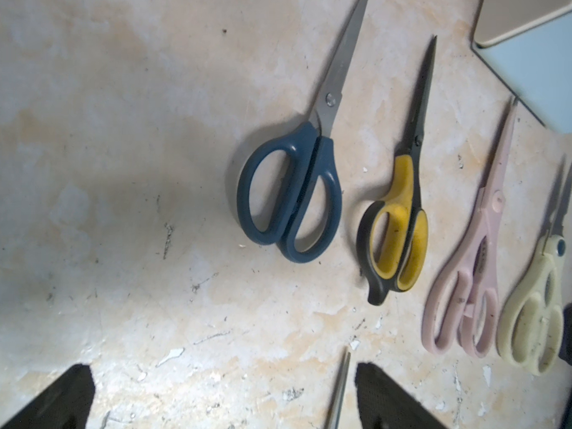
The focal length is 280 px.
Prompt: How long would a straight line from the spot at x=480, y=237 to the spot at x=519, y=167 be? Give it in cm. Roughly is fine.
Response: 9 cm

Prompt: What's the depth of the spot at x=377, y=109 in this frame? Give it in cm. Roughly is fine.
Response: 20 cm

Prompt: Tell me how far into the scene the spot at x=344, y=97 sits, measured from the camera. Give it in cm. Roughly is fine.
Response: 18 cm

Prompt: Does the camera see the spot at x=178, y=5 from a shorter distance than the spot at x=519, y=167? (yes/no)
Response: yes

Prompt: Distance from the spot at x=162, y=309 to the spot at x=178, y=5? Give it in cm. Roughly is fine.
Response: 14 cm

Prompt: How far does the camera sit from the spot at x=162, y=309? Give it in cm. Roughly is fine.
Response: 13 cm

Prompt: Which is the more faraway one, the spot at x=279, y=311 or the spot at x=480, y=237?
Response: the spot at x=480, y=237

Prompt: Measure the spot at x=377, y=109 to the spot at x=344, y=97, straight line. Give it in cm. Roughly is fine.
Response: 3 cm

